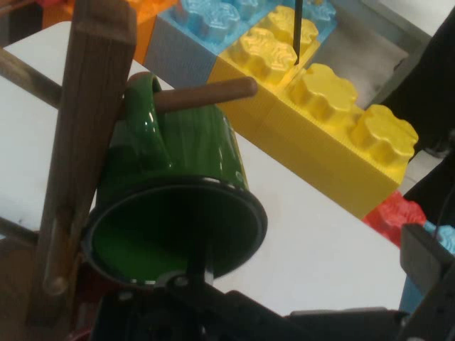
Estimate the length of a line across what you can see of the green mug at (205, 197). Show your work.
Real size ≈ 8.0 cm
Endpoints: (103, 169), (266, 215)
Apparent size = √((266 - 103)² + (215 - 169)²) = 169 px
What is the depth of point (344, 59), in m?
1.903
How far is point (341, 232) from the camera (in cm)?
56.5
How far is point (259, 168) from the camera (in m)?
0.580
